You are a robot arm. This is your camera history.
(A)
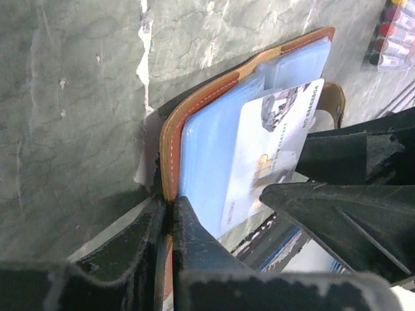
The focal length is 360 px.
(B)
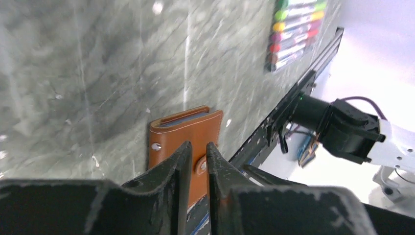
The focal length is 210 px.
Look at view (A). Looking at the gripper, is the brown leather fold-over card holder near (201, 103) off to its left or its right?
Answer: Right, I think.
